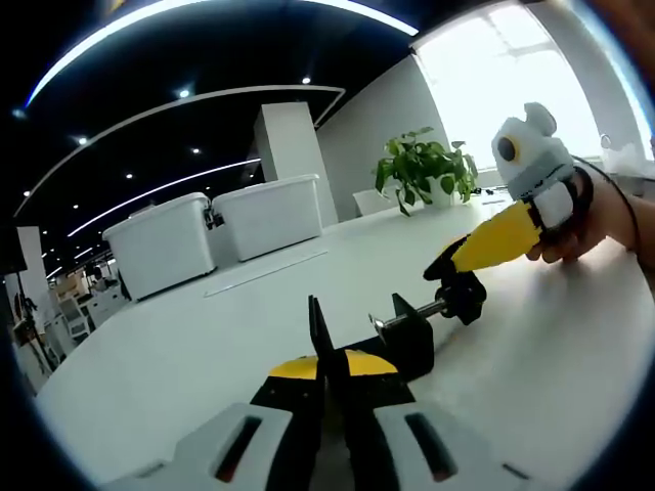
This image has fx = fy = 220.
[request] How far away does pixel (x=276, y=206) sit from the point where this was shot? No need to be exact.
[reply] 74cm
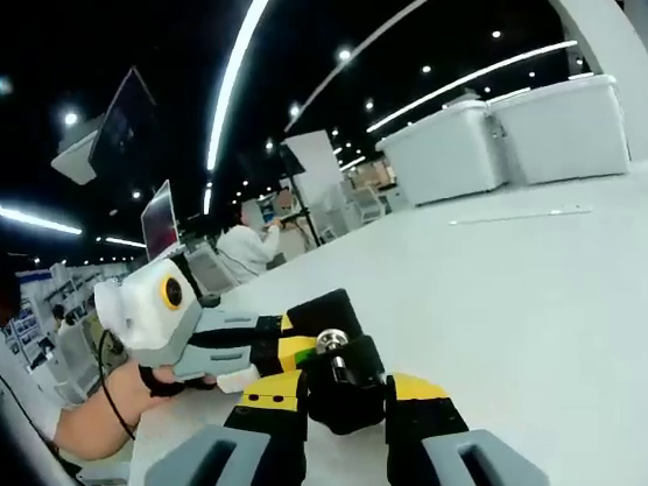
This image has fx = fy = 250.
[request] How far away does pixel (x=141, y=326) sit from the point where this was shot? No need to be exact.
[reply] 13cm
